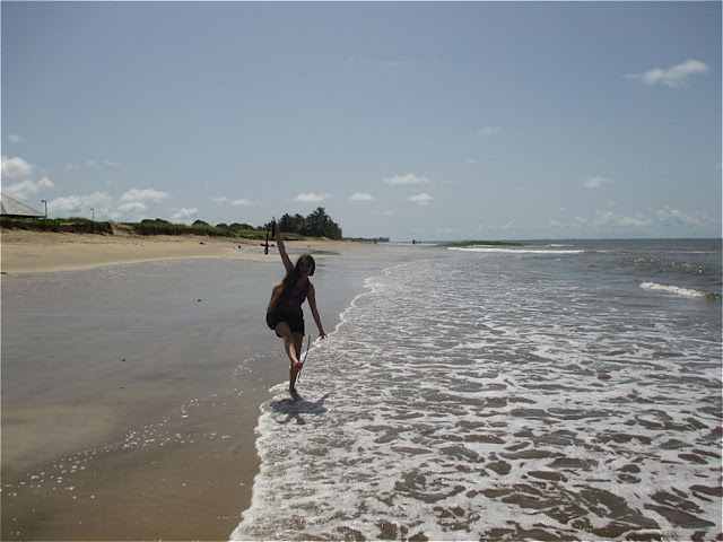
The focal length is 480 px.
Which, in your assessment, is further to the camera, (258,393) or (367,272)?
(367,272)

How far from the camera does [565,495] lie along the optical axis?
12.2 ft

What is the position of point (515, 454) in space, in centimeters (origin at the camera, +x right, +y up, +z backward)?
(140, -166, -439)

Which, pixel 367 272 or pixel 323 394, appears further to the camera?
pixel 367 272

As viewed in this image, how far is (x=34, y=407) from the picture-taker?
479 cm

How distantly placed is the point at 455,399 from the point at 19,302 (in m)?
9.74

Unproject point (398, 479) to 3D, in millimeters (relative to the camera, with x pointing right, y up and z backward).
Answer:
(296, -1682, -3908)

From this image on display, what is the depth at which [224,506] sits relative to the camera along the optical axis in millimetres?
3334

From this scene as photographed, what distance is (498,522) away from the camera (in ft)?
11.1

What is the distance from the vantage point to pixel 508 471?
4.09 metres

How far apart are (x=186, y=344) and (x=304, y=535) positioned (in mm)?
5129

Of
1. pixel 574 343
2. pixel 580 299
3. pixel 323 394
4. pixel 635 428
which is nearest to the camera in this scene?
pixel 635 428

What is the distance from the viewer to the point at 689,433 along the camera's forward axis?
493 centimetres

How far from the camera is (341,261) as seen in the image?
120ft

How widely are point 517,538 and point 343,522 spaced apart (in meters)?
1.16

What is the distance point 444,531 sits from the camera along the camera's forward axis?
3262 mm

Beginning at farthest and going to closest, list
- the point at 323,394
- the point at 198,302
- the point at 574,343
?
the point at 198,302 → the point at 574,343 → the point at 323,394

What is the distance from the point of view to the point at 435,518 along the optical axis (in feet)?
11.1

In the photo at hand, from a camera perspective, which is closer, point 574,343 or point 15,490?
point 15,490

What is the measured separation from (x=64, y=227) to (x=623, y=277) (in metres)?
36.8

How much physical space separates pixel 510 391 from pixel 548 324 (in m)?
5.14

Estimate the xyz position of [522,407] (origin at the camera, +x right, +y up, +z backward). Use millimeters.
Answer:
(1864, -1576, -5609)

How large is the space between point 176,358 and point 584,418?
17.4 feet
